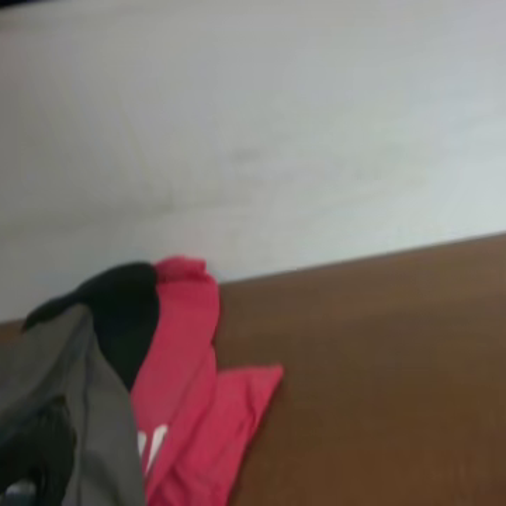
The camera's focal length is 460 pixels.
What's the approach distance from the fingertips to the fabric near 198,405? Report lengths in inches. ~9.0 in
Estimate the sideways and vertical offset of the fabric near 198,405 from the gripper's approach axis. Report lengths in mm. Left 87 mm and down 223 mm
